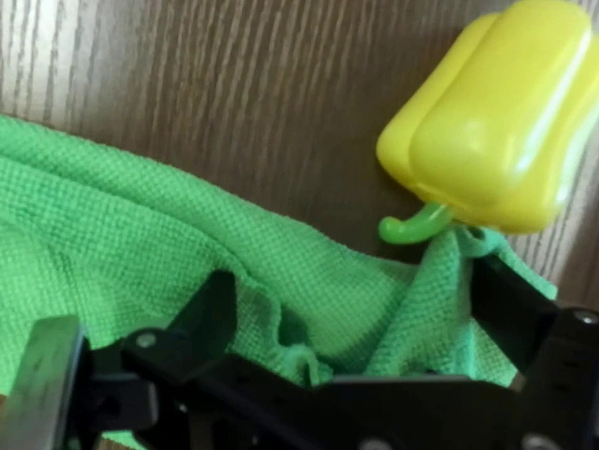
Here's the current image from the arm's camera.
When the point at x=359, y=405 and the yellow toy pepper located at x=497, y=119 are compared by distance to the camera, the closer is the point at x=359, y=405.
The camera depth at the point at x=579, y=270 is 0.184 meters.
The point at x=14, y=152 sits 0.130 meters from the camera.
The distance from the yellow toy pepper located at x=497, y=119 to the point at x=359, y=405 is 0.088 meters.
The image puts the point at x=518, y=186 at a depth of 0.131 meters.
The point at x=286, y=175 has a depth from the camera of 0.154 meters.
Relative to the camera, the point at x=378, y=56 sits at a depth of 0.151 meters.
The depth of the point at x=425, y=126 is 0.137 meters.
